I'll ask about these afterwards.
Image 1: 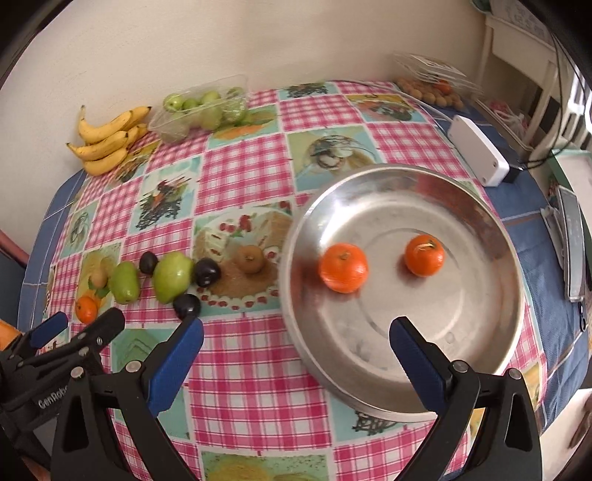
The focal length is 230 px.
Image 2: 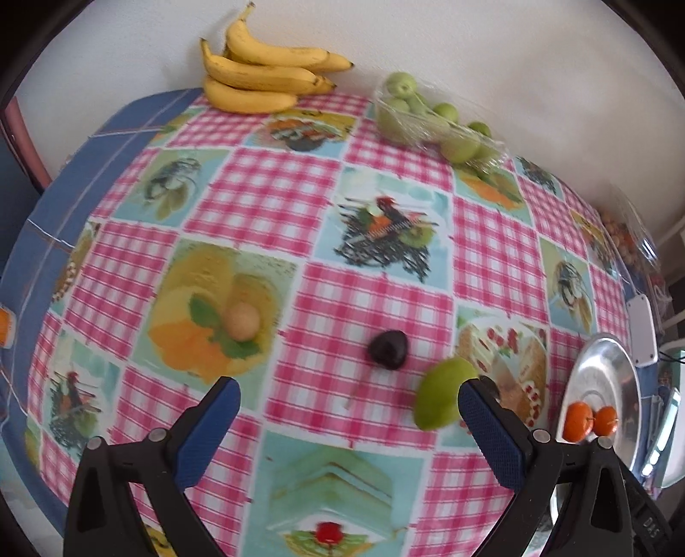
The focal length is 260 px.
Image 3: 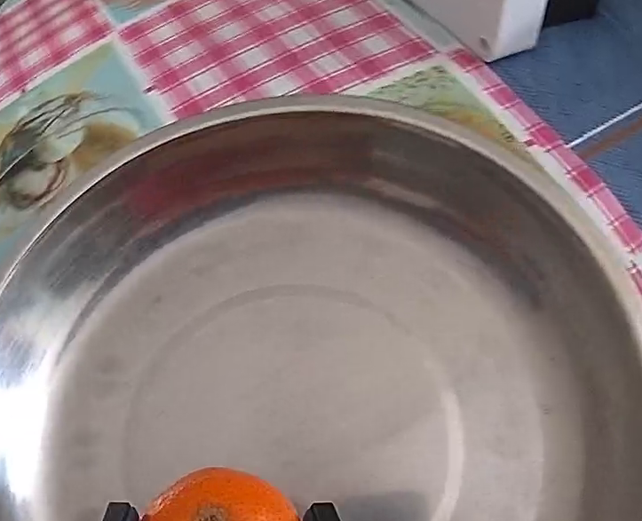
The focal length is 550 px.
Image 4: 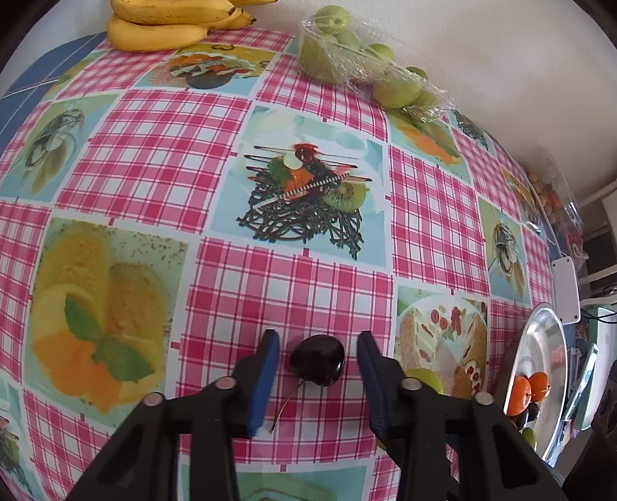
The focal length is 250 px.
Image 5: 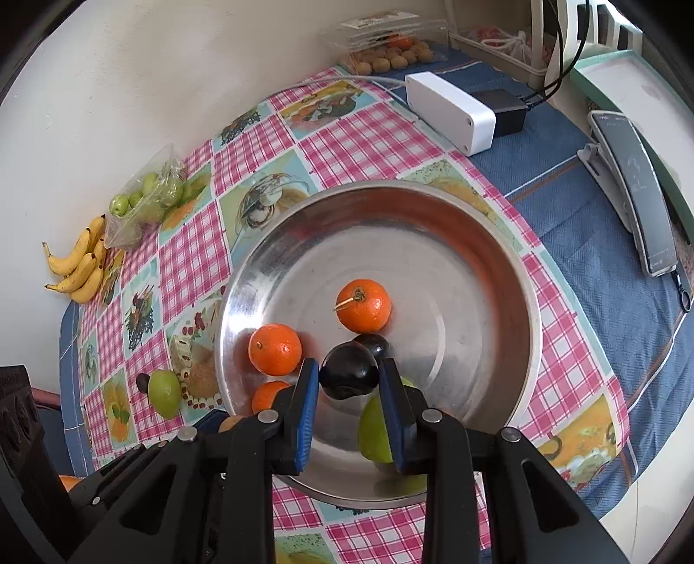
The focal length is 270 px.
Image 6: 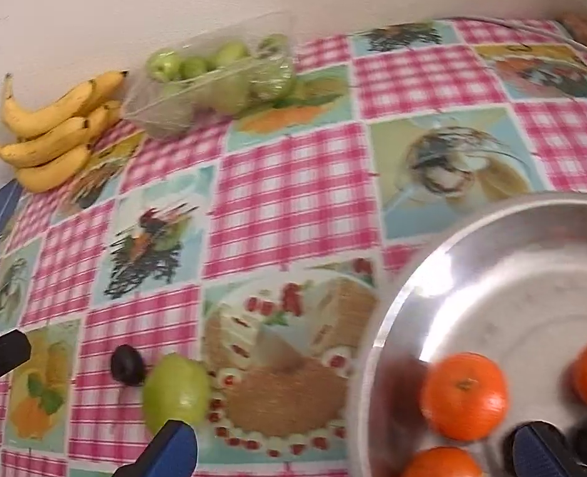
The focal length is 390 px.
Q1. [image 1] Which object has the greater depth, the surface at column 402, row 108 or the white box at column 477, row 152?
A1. The surface at column 402, row 108

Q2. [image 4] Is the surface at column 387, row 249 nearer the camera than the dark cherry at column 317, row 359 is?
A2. No

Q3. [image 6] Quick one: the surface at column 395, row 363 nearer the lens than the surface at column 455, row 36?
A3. Yes

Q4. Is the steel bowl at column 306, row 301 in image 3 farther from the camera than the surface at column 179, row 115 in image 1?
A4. No

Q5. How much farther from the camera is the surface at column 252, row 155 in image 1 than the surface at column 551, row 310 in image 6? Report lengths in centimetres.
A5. 11.4 cm

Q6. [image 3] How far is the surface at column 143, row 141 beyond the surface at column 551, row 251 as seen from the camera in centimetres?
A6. Roughly 2.6 cm

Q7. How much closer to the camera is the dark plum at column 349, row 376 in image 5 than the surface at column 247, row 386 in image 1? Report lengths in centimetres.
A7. 4.6 cm

